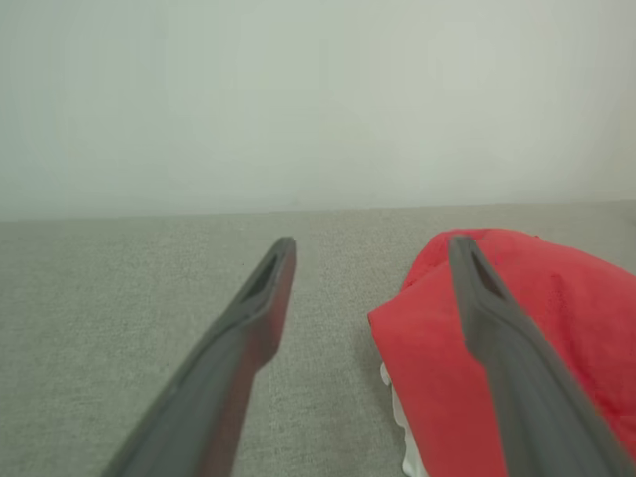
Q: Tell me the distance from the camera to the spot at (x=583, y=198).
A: 64.0 cm.
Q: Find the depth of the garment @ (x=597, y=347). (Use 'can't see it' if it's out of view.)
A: 15.6 cm.
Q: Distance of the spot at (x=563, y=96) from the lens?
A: 52.7 cm.
